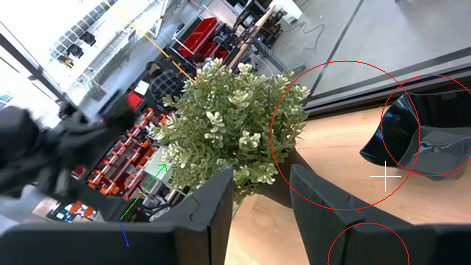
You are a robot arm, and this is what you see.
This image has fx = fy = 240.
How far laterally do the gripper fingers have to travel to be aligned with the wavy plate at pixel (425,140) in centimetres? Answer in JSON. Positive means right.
{"right_cm": 18.8}
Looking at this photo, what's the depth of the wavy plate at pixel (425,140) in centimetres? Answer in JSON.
{"estimate_cm": 24.7}
